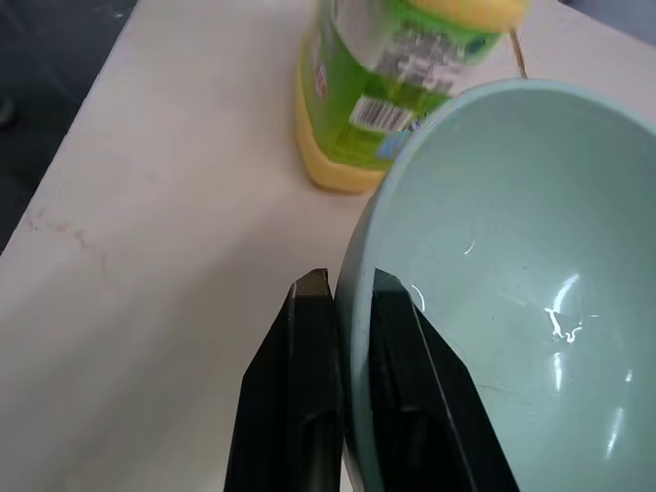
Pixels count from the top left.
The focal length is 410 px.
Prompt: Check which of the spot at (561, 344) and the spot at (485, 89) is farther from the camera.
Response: spot at (561, 344)

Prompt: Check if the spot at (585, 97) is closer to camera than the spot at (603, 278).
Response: Yes.

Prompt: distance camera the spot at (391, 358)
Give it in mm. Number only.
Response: 62

